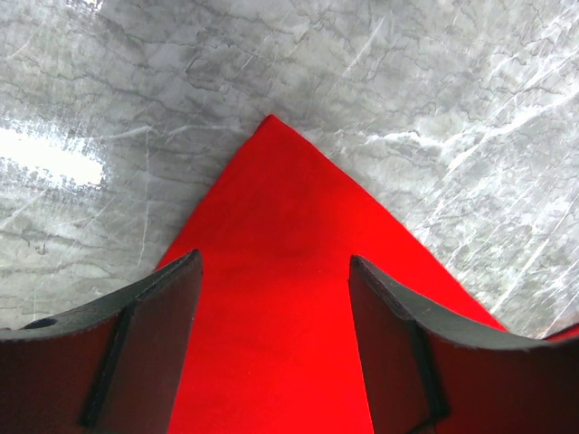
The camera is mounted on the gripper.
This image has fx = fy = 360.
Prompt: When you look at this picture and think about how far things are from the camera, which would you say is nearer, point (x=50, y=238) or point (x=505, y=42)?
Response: Point (x=50, y=238) is closer.

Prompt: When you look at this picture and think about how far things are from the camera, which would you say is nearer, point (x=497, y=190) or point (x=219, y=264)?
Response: Point (x=219, y=264) is closer.

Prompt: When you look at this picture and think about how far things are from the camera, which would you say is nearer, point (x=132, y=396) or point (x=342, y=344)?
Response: Point (x=132, y=396) is closer.

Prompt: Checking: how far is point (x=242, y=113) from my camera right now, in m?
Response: Depth: 0.155 m.

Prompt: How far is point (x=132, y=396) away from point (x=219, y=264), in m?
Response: Somewhere around 0.104 m.

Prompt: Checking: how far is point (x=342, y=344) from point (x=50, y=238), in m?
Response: About 0.195 m, straight-line.

